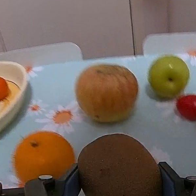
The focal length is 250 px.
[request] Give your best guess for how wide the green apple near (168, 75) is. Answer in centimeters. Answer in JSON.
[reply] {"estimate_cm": 5}
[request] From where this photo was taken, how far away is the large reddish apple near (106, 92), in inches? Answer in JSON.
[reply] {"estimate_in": 10}
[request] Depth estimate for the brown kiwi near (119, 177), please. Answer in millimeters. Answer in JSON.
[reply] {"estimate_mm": 122}
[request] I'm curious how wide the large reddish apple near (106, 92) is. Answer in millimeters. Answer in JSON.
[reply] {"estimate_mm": 69}
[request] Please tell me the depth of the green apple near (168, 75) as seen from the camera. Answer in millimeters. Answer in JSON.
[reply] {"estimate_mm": 290}
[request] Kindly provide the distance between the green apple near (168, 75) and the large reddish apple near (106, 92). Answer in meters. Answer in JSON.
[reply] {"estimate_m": 0.09}
